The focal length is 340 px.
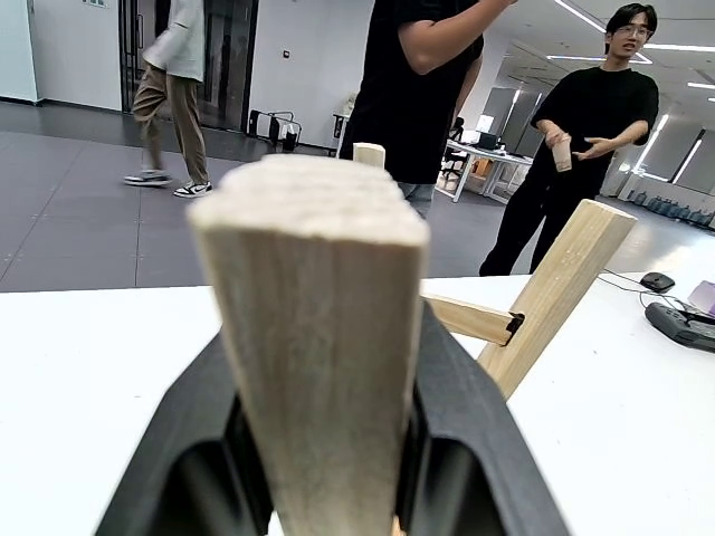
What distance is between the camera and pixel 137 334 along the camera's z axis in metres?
0.344

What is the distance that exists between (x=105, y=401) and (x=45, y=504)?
8.3 cm

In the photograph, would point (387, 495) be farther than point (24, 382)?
No

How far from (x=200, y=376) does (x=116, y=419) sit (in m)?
0.269

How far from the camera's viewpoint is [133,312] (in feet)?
1.216

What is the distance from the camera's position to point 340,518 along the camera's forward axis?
7.0 cm

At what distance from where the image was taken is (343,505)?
0.224 feet

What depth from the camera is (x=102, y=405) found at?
0.269 m

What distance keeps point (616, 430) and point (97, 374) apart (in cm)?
53.6

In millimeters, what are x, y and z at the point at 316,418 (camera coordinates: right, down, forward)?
(-7, 23, 58)

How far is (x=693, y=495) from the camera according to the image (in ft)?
1.059

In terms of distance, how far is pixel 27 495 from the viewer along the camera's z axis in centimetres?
20.2

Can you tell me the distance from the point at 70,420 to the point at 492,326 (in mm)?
312

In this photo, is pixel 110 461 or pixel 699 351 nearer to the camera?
pixel 110 461

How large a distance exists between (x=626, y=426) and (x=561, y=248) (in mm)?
333

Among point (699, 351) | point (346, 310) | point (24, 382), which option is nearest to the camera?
point (346, 310)

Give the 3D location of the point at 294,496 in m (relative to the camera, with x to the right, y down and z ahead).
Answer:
(-0.012, 0.042, 0.067)

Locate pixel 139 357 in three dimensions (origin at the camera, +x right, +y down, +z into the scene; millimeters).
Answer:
(-202, 70, 319)

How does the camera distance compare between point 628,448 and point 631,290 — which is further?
point 631,290

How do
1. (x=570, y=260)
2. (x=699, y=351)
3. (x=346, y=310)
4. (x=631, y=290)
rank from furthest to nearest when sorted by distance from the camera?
(x=631, y=290), (x=699, y=351), (x=570, y=260), (x=346, y=310)

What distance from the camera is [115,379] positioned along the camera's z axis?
29.3cm

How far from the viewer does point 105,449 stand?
240 millimetres

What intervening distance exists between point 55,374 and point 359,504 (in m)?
0.332
